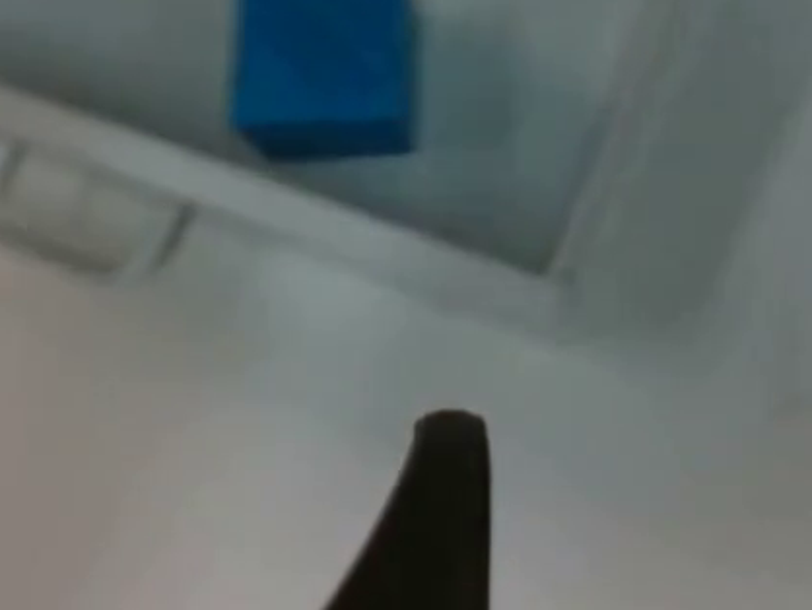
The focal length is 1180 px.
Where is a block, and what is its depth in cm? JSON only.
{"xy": [325, 53], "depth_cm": 34.8}
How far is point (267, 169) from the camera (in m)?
0.396
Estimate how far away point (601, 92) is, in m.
0.398
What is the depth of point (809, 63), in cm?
39.6
